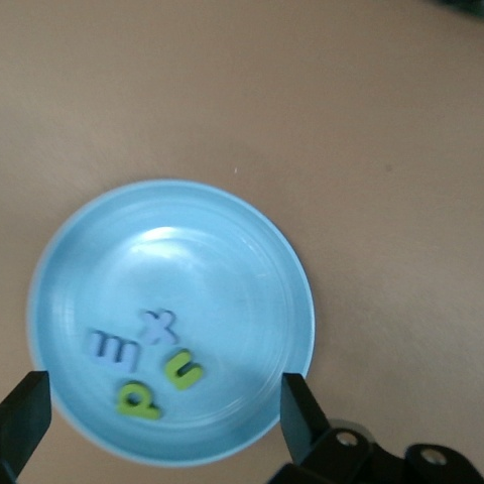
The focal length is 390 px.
Query: distance from fingertips to the glossy blue plate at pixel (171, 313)? In cm, please. Number only.
Result: 12.6
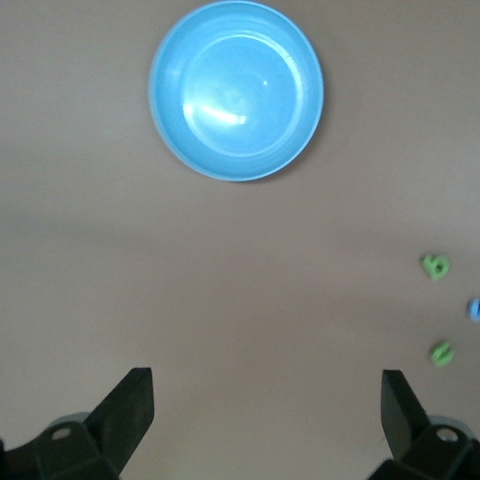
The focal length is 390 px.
Query: distance from fingertips to the glossy blue plate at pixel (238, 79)? In cm, please. Number only.
Result: 39.6
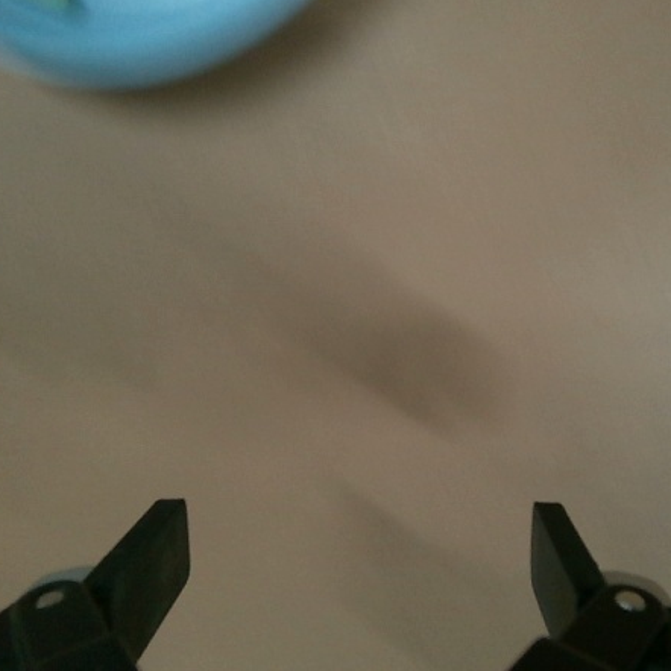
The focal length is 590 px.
Query: distance from fingertips to the glossy blue plate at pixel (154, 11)? In cm, please. Number only.
Result: 17.5
